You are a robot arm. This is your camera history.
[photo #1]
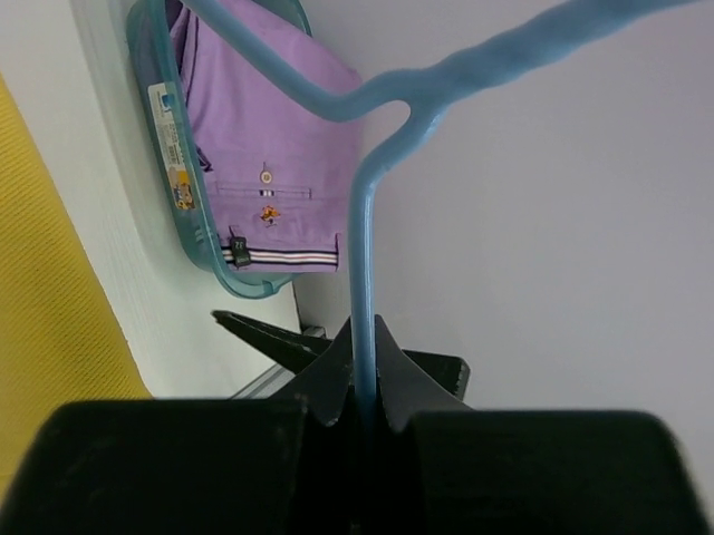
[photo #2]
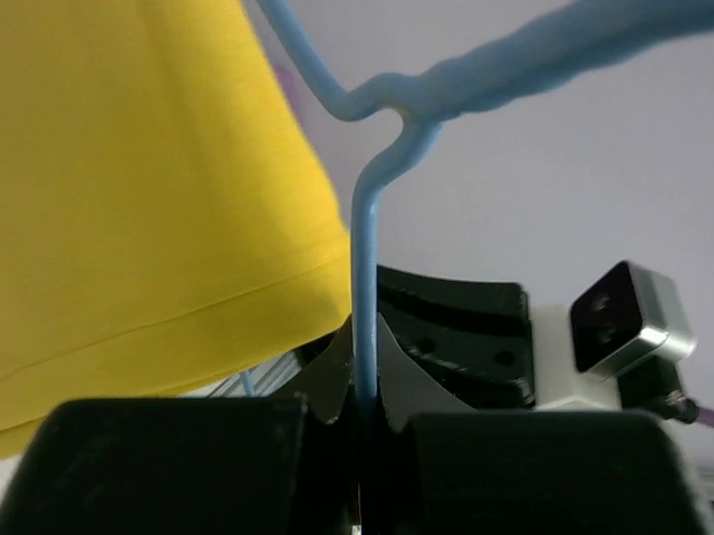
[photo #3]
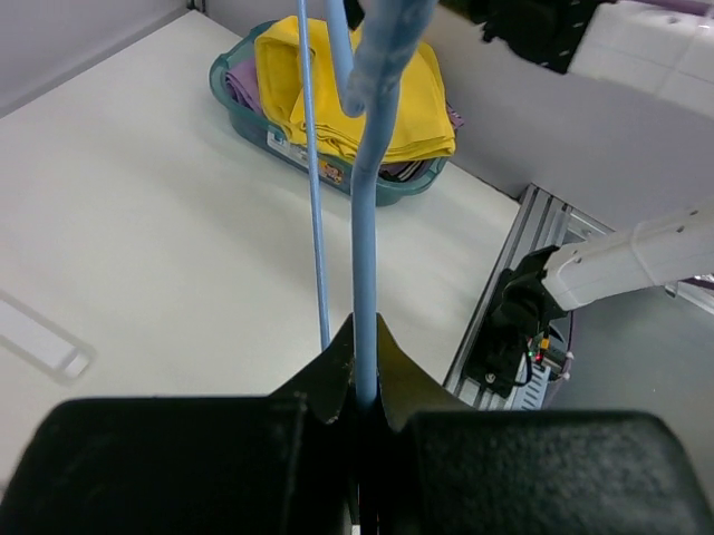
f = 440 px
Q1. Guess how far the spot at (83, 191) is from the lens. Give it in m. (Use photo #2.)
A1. 0.141 m

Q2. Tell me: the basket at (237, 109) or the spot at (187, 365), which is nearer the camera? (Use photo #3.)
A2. the spot at (187, 365)

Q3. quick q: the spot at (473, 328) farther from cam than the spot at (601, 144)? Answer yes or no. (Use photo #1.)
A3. yes

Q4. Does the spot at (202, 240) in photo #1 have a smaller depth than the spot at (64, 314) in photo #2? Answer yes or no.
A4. no

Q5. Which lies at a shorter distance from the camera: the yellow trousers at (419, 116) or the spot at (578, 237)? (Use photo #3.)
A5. the yellow trousers at (419, 116)

